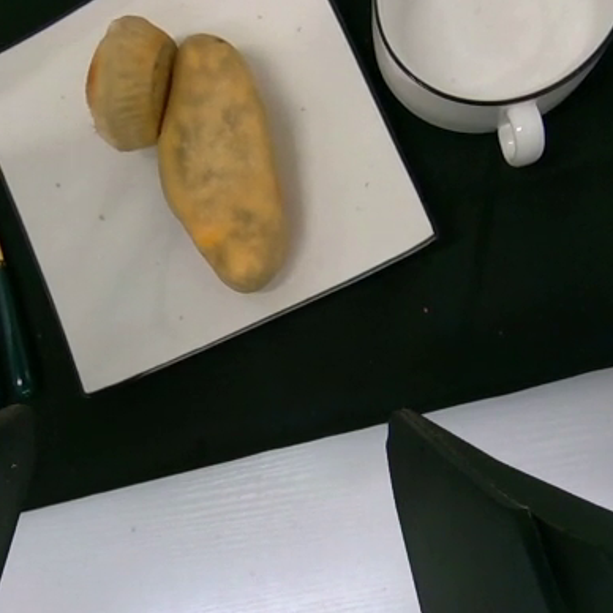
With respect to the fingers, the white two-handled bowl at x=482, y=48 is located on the right.
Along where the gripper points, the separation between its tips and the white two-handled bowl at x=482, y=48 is 23.1 centimeters.
